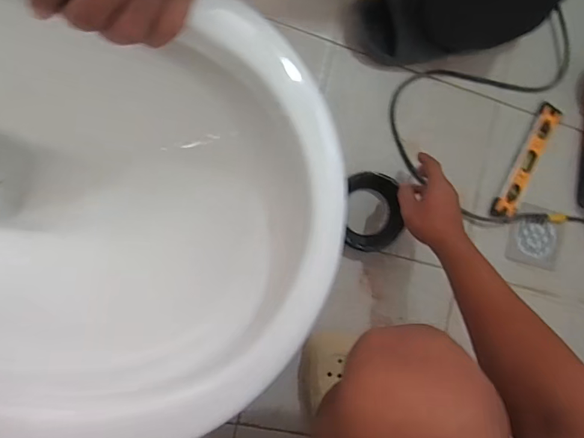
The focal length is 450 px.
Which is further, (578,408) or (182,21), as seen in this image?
(578,408)

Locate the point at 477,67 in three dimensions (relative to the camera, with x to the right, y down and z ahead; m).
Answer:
(0.311, -0.254, 0.739)

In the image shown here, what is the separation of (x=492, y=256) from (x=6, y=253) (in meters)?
0.67

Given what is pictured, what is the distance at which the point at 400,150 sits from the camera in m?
0.72

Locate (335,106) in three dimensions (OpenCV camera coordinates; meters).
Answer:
(0.069, -0.178, 0.713)

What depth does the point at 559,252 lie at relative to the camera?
76.1 cm

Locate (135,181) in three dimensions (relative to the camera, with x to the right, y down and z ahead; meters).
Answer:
(-0.153, -0.037, 0.460)

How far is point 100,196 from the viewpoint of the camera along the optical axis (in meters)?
0.48

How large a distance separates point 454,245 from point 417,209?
7.8 cm

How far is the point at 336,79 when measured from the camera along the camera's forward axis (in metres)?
0.70

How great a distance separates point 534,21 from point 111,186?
591 mm

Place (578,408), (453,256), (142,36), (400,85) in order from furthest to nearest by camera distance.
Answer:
(400,85)
(453,256)
(578,408)
(142,36)

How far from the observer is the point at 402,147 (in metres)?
0.72

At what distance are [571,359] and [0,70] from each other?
56.4cm

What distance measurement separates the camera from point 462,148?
732 mm

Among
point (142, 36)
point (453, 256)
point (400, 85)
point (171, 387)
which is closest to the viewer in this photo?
point (142, 36)

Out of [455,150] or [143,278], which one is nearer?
[143,278]

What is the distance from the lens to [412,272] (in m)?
0.72

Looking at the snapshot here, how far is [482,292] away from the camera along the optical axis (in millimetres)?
485

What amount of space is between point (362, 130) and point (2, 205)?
0.49m

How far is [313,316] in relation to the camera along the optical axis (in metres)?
0.32

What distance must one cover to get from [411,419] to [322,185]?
16.2 centimetres

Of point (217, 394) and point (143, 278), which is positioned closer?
point (217, 394)
